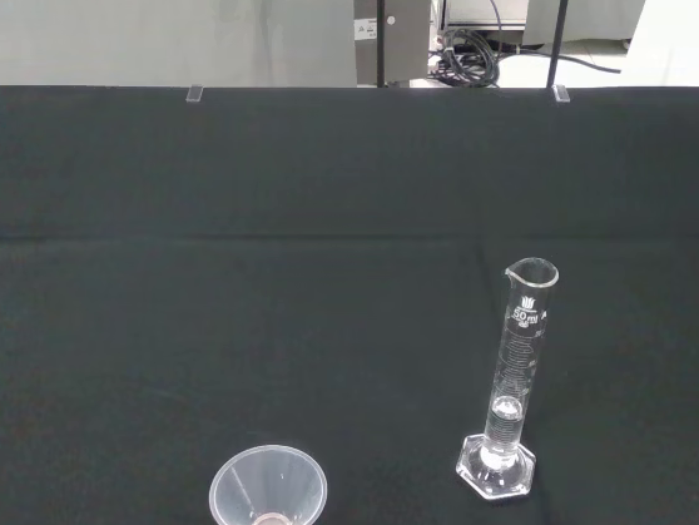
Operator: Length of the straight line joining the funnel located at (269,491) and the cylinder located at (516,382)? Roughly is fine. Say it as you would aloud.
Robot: eighteen centimetres
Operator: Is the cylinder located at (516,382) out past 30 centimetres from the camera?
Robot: yes
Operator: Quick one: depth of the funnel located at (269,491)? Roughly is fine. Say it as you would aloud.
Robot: forty-four centimetres
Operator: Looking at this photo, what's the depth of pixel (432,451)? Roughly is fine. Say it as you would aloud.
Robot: sixty centimetres
